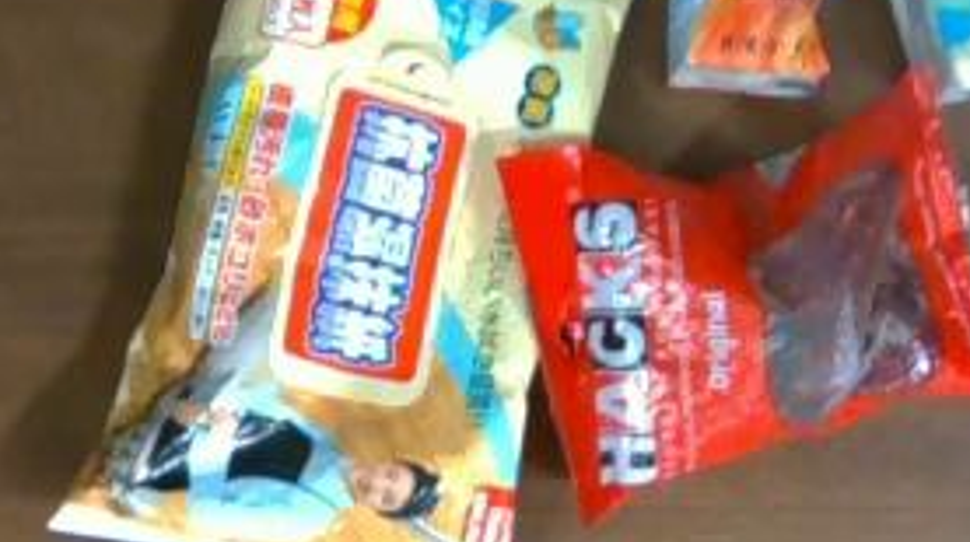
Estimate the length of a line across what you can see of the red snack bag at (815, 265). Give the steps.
True span ≈ 12.6 cm
Edge pixels: (542, 340), (968, 224)
Span in pixels = √((968 - 542)² + (340 - 224)²) = 442 px
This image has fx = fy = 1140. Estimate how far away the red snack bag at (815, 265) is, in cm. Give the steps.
Depth = focal length × true span / span in pixels = 1140 × 12.6 / 442 = 32.5 cm
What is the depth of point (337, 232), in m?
0.34
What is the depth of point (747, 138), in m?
0.40
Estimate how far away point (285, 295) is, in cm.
33.1
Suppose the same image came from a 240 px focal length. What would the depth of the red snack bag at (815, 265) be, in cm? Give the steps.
Depth = focal length × true span / span in pixels = 240 × 12.6 / 442 = 6.8 cm
